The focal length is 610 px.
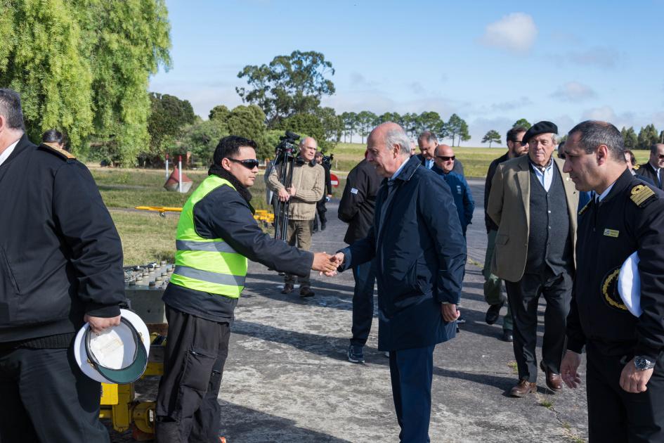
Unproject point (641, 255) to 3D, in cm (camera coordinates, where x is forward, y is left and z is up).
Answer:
(272, -138, -15)

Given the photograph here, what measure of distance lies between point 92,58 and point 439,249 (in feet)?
75.0

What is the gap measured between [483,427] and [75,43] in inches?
740

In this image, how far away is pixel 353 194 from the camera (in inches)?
269

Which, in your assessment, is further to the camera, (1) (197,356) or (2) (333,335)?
(2) (333,335)

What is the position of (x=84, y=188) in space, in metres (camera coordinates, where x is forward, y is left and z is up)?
(2.93, 1.19, 0.16)

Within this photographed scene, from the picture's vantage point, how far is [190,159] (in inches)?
2712

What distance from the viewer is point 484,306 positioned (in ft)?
28.5

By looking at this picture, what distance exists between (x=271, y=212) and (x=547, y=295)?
13.5m

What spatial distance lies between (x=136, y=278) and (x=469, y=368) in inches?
129

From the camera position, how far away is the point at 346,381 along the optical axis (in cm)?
554

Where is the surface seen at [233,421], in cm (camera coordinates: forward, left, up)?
(464, 75, -152)

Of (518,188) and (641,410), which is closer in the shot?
(641,410)

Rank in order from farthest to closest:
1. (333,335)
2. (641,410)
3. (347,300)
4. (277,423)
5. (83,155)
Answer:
(83,155), (347,300), (333,335), (277,423), (641,410)

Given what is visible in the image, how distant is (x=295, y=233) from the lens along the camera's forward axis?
9000 millimetres

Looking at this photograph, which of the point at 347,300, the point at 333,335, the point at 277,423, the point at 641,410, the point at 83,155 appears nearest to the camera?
the point at 641,410

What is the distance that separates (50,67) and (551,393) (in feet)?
60.3

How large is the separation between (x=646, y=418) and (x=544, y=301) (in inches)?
271

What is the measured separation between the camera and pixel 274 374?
5.68 m

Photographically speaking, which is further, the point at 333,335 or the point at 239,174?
the point at 333,335

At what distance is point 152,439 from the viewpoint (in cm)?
421

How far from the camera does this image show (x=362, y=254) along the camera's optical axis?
4.57 meters

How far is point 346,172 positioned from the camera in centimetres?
7019
